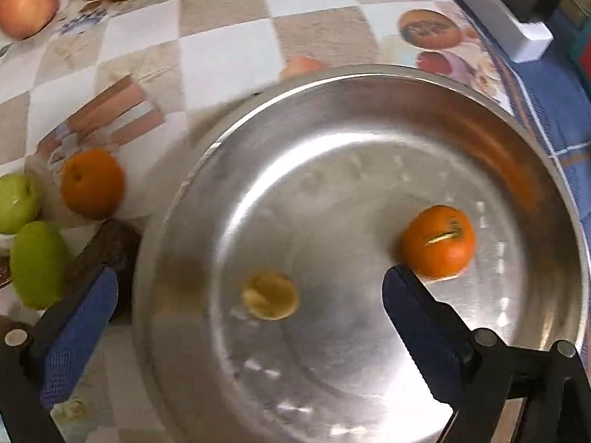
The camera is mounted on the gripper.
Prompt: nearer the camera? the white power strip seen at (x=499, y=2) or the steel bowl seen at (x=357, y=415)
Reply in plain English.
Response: The nearer one is the steel bowl.

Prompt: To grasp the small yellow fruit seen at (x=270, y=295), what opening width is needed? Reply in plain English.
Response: Somewhere near 2.6 cm.

